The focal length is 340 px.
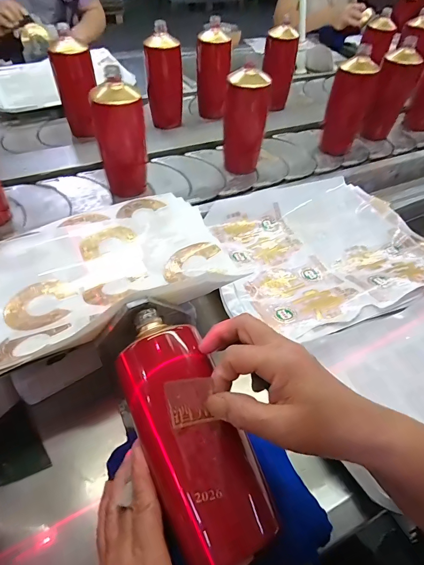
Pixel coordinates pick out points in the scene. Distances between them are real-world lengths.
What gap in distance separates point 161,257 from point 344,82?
0.558m

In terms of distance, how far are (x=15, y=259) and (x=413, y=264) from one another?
60.0cm

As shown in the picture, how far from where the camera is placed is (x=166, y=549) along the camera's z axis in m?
0.236

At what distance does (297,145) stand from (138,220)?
47.3cm

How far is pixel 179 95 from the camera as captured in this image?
0.787 metres

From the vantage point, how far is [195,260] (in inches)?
17.95

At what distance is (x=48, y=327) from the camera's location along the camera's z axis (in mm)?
381

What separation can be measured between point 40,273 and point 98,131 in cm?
26.1

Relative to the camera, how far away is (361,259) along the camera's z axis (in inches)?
22.19

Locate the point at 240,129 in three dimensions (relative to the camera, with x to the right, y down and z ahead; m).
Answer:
(0.054, -0.293, 0.642)

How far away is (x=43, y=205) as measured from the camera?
598 millimetres

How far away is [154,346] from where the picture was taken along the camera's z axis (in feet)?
0.979

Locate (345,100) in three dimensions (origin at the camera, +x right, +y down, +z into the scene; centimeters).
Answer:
(28.6, -39.0, 71.8)

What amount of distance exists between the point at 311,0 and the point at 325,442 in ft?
6.491

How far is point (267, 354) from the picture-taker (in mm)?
232

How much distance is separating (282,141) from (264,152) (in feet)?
0.233

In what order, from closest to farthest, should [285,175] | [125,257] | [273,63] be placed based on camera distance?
1. [125,257]
2. [285,175]
3. [273,63]

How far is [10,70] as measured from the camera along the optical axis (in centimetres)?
87.1

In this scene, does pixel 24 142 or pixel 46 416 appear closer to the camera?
pixel 46 416

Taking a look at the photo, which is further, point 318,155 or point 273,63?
point 273,63

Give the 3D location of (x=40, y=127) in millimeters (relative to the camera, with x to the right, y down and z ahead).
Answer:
(-398, -359, 778)

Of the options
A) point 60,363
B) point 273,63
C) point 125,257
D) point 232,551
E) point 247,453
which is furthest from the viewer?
point 273,63
